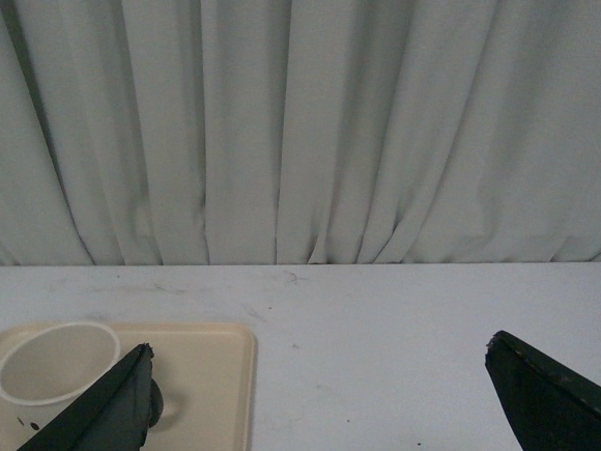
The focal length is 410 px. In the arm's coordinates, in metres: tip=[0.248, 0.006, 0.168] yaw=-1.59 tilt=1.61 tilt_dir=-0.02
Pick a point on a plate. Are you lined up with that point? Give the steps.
Plate: pixel (212, 416)
Where the gripper would land if lowered vertically: below the image
Offset right in the image: about -0.067 m
Offset up in the image: about 0.194 m
Image right, in the arm's axes = (cos(yaw), sin(yaw)) = (cos(-1.59), sin(-1.59)) = (-0.019, -1.000)
Image up, in the arm's axes = (-sin(yaw), cos(yaw)) = (1.000, -0.019)
Move = offset right * image right + offset up * image up = -0.067 * (-0.019, -1.000) + 0.194 * (1.000, -0.019) = (0.195, 0.063) m
Goal = tip + move = (0.248, 0.006) + (0.195, 0.063) = (0.443, 0.069) m
Distance to move = sqrt(0.195^2 + 0.063^2) = 0.205 m
Lined up (within 0.02 m)? 0.205 >= 0.02, so no
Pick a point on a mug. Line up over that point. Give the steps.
Mug: pixel (47, 367)
Where the gripper would land if lowered vertically: below the image
Offset right in the image: about -0.219 m
Offset up in the image: about 0.209 m
Image right, in the arm's axes = (cos(yaw), sin(yaw)) = (cos(-1.59), sin(-1.59)) = (-0.019, -1.000)
Image up, in the arm's axes = (-sin(yaw), cos(yaw)) = (1.000, -0.019)
Move = offset right * image right + offset up * image up = -0.219 * (-0.019, -1.000) + 0.209 * (1.000, -0.019) = (0.213, 0.215) m
Goal = tip + move = (0.248, 0.006) + (0.213, 0.215) = (0.461, 0.221) m
Distance to move = sqrt(0.213^2 + 0.215^2) = 0.303 m
Lined up before the move (within 0.02 m)? 0.303 >= 0.02, so no
